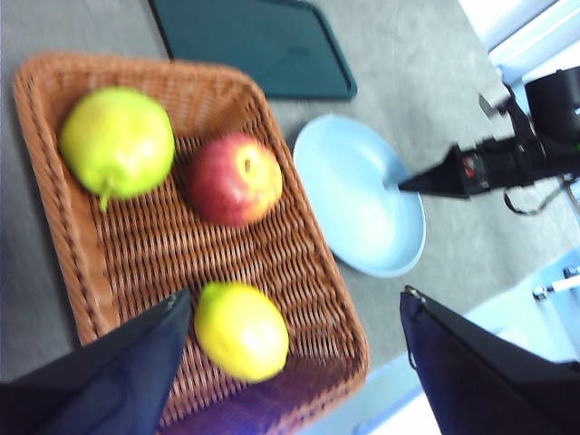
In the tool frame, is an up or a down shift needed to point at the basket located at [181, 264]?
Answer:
down
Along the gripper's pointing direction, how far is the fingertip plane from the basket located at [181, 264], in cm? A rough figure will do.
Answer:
18
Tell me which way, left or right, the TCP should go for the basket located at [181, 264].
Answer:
left
